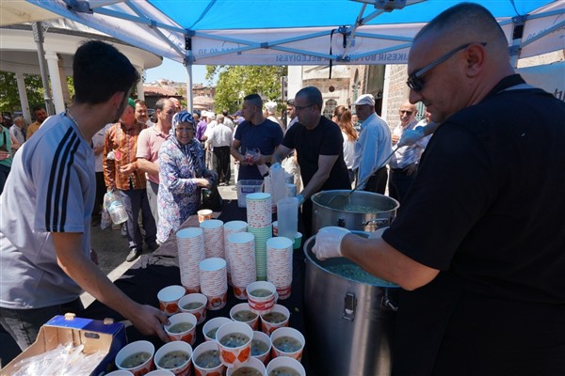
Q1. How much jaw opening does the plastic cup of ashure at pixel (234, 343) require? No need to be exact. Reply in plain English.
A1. The estimated width of the plastic cup of ashure at pixel (234, 343) is 0.1m.

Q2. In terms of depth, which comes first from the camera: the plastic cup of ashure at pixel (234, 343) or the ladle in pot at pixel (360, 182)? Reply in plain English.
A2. In the comparison between the plastic cup of ashure at pixel (234, 343) and the ladle in pot at pixel (360, 182), the closer to the camera is the plastic cup of ashure.

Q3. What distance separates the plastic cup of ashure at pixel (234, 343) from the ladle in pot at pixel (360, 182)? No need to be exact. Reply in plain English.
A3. The actual distance between the plastic cup of ashure at pixel (234, 343) and the ladle in pot at pixel (360, 182) is close to 1.1m.

